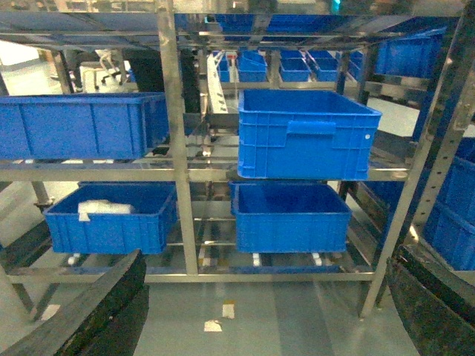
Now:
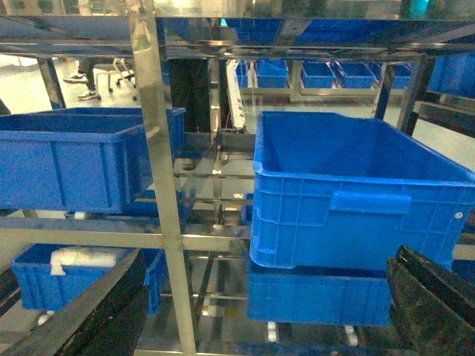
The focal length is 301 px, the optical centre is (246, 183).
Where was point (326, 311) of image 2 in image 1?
[297, 242]
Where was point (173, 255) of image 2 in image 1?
[182, 185]
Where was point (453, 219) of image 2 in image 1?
[364, 139]
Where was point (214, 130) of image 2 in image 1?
[203, 113]
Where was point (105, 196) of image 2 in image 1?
[130, 143]
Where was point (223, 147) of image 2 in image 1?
[211, 125]
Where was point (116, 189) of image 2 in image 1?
[138, 140]
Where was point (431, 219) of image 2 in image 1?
[351, 139]
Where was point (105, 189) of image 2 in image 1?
[129, 140]
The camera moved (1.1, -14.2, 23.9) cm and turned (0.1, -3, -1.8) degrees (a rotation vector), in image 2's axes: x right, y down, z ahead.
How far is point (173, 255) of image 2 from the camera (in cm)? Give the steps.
Match in image 1: (182, 185)
Lens distortion: small
Corrected for the turn = (182, 185) rotated by (-0.1, 3, 1.8) degrees = (198, 184)
Disparity in y = 184 - 255 = -71 px
Pixels from centre = 184 - 183 = 1 px
Depth = (focal length * move down - pixels from centre * move ahead) / disparity = (301 * (-14.2) - 1 * 23.9) / (-71) = (-4274.2 - 23.9) / (-71) = -4298.1 / (-71) = 60.5 cm
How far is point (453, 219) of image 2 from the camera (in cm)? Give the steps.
Match in image 1: (364, 139)
Lens distortion: small
Corrected for the turn = (364, 139) rotated by (-0.1, 3, 1.8) degrees = (384, 143)
Disparity in y = 143 - 219 = -76 px
Pixels from centre = 143 - 183 = -40 px
Depth = (focal length * move down - pixels from centre * move ahead) / disparity = (301 * (-14.2) - (-40) * 23.9) / (-76) = (-4274.2 - (-956)) / (-76) = -3318.2 / (-76) = 43.7 cm
